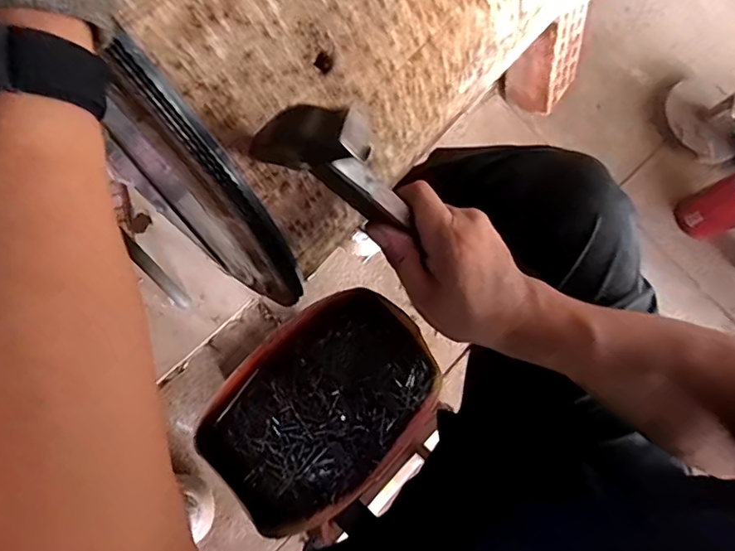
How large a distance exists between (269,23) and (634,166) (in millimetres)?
932

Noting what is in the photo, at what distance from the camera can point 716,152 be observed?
1050mm

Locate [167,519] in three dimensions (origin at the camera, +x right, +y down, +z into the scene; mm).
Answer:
(-75, 91, 204)

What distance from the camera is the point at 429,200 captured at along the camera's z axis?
35.4 cm

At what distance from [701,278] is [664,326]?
0.723m

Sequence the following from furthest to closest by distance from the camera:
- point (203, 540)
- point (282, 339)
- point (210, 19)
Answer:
point (203, 540) → point (282, 339) → point (210, 19)

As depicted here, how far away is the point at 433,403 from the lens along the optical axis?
0.491 m

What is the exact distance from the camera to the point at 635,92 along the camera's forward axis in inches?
42.07

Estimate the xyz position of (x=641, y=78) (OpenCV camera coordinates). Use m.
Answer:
(0.532, -0.388, 1.081)

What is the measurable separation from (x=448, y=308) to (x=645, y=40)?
3.355 feet

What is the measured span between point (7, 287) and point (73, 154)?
0.058 meters

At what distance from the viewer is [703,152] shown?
104.7 centimetres

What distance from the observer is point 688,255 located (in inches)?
40.15

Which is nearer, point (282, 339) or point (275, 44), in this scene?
point (275, 44)

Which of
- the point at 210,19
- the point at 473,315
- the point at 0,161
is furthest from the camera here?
the point at 473,315

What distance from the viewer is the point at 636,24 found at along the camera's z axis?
3.660ft

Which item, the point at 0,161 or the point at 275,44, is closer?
the point at 0,161

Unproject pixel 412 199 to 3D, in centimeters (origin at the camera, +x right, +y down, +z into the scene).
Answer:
(2.9, -5.0, 35.2)

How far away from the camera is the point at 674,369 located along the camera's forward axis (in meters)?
0.388

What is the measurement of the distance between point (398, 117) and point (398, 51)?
54 millimetres

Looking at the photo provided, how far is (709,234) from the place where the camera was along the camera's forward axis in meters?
1.022

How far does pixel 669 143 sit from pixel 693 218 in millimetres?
154

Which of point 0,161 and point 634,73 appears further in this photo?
point 634,73
